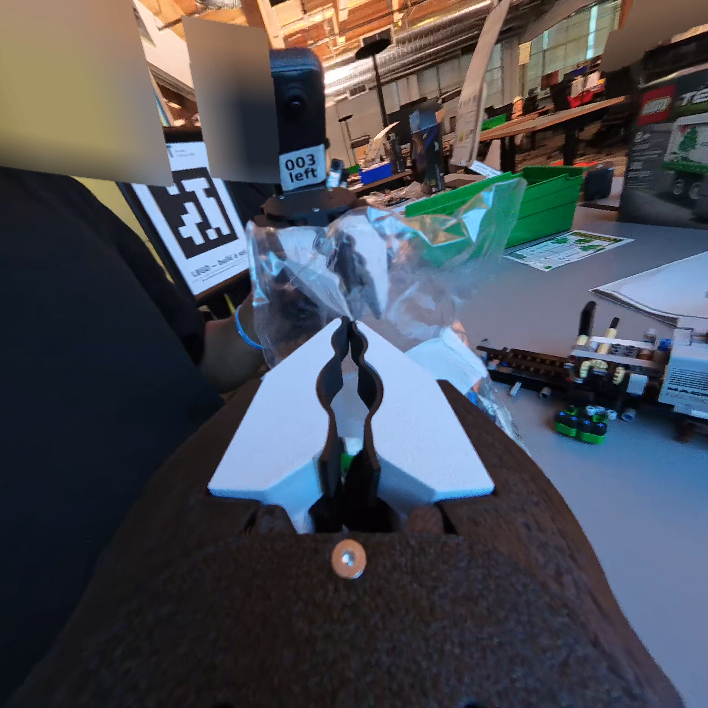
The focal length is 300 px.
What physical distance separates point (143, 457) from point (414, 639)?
0.234 m

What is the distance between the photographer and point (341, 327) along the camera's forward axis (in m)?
0.125

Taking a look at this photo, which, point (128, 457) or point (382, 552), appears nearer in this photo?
point (382, 552)

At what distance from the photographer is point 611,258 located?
0.437 m

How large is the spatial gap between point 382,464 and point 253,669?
0.040m

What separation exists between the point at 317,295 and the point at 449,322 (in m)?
0.072

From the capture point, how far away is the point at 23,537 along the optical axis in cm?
14.5

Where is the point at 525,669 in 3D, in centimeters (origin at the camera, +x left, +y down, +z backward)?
(-2.2, 4.1, -3.9)

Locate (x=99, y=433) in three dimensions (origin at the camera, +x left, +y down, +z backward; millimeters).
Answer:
(165, 51, -193)

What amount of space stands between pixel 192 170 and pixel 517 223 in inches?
25.36

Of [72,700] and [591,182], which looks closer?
[72,700]

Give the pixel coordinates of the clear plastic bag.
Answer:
[383,268]

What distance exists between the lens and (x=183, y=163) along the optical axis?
58.2 centimetres

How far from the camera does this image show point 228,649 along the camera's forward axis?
0.041 m

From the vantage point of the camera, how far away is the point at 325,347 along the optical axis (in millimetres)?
110

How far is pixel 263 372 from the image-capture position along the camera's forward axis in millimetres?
447

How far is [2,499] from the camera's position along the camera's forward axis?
144 mm
